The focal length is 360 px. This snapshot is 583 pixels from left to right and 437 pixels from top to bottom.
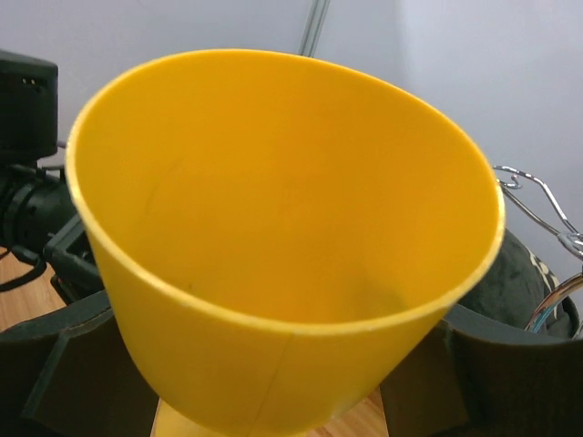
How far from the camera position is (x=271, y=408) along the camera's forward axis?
0.069m

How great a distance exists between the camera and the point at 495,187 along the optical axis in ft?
0.230

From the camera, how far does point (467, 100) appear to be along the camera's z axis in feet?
2.280

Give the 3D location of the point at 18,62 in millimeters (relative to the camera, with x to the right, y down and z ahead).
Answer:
(-153, -87, 199)

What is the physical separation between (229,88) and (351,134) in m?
0.037

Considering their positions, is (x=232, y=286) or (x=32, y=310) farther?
(x=32, y=310)

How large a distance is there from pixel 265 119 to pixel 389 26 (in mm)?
830

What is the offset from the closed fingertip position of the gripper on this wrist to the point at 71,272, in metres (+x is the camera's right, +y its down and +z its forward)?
(-0.095, 0.007, 0.015)

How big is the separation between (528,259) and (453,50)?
44.4 centimetres

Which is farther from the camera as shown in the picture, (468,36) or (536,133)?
(468,36)

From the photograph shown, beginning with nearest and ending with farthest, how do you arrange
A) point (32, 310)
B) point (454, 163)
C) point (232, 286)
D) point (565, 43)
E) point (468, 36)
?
point (454, 163), point (232, 286), point (32, 310), point (565, 43), point (468, 36)

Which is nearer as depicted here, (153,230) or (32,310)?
(153,230)

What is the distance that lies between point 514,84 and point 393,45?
0.272 metres

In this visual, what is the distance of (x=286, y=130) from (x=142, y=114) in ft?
0.142

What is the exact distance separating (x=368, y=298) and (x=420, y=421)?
3.8cm

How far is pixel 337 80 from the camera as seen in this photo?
0.101 metres

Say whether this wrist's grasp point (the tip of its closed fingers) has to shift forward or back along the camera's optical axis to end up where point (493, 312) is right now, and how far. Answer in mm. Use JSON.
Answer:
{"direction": "forward", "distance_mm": 257}

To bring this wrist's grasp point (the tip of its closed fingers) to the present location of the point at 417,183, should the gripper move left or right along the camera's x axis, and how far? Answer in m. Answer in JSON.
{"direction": "right", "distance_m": 0.041}

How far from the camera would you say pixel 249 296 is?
134mm

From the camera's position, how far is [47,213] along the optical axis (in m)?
0.216

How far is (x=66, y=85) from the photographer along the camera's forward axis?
2.065ft

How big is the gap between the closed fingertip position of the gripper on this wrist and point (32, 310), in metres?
0.461

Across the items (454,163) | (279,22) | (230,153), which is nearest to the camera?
(454,163)

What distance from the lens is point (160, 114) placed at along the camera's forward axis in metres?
0.085

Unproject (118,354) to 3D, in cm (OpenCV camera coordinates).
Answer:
(-3.2, 2.6, 6.7)

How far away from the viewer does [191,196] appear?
106 mm

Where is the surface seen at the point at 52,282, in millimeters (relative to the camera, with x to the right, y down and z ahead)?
(-126, 35, 186)
